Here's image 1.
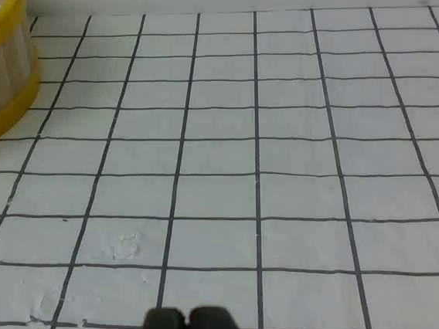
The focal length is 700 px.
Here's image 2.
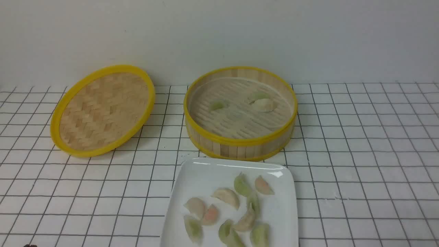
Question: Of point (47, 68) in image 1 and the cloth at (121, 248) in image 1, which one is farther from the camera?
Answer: point (47, 68) in image 1

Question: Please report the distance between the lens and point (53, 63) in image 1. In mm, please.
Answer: 549

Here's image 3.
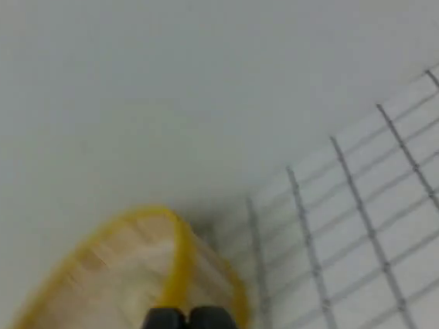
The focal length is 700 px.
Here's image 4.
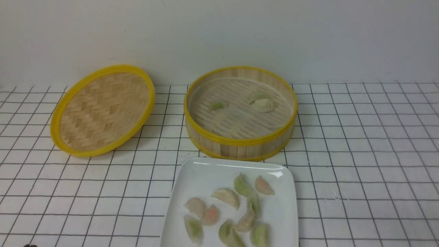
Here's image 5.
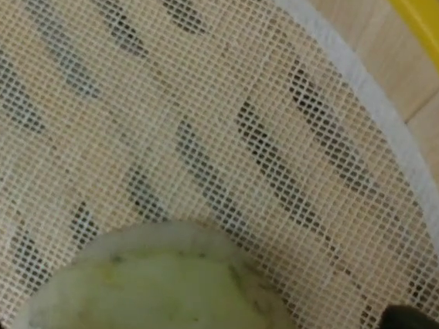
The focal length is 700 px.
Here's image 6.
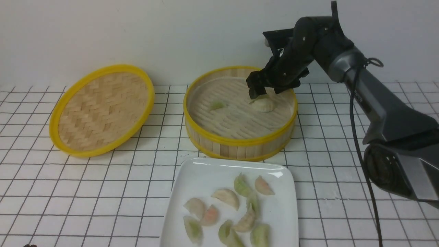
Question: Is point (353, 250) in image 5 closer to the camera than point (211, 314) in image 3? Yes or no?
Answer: No.

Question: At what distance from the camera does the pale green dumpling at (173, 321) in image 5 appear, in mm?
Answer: 126

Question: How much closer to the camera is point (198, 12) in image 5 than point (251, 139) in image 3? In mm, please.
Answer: 499

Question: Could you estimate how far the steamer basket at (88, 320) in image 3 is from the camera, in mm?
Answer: 629

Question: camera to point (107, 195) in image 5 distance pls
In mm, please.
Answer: 139

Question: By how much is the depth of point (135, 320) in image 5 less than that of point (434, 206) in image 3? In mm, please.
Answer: 347

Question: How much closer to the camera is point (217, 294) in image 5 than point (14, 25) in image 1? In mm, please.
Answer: 329

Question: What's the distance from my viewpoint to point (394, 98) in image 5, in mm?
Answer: 135

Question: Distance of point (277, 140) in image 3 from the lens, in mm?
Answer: 644

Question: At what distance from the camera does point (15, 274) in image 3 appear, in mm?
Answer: 705

